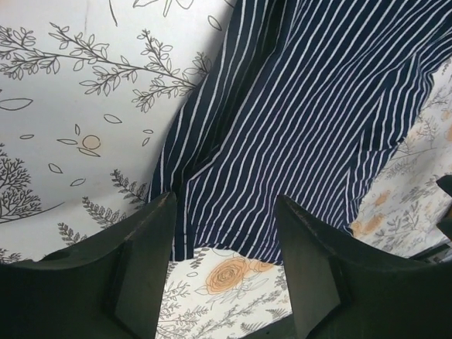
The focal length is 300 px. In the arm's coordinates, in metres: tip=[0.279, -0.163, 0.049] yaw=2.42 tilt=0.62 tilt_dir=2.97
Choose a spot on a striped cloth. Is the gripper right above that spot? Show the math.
Striped cloth: pixel (319, 83)
Where the gripper would land: (203, 177)
Error right in the image ≈ 0.073 m
Error up in the image ≈ 0.041 m
Image right, in the arm's axes = (cos(yaw), sin(yaw)) = (cos(2.42), sin(2.42)) = (-0.751, 0.661)
Image up, in the arm's axes = (-sin(yaw), cos(yaw)) = (-0.661, -0.751)
Move = error right × image right + error up × image up = 0.073 × (-0.751, 0.661) + 0.041 × (-0.661, -0.751) = (-0.082, 0.017) m
Goal = tip + move = (0.279, -0.163) + (-0.082, 0.017) = (0.197, -0.146) m
Distance to move = √((-0.082)² + 0.017²) = 0.084 m
Lined up (within 0.02 m)? 0.084 ≥ 0.02, so no
